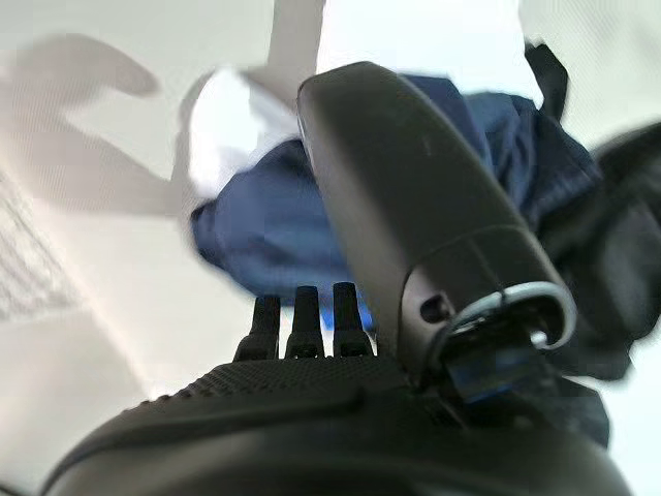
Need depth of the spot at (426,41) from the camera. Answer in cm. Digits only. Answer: 26.2
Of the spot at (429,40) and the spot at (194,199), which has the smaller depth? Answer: spot at (429,40)
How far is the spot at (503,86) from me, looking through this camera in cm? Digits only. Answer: 27.0
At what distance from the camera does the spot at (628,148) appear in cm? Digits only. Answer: 29.2
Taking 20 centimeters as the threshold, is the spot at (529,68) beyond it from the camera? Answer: yes
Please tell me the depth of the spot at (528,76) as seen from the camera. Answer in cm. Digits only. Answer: 27.0
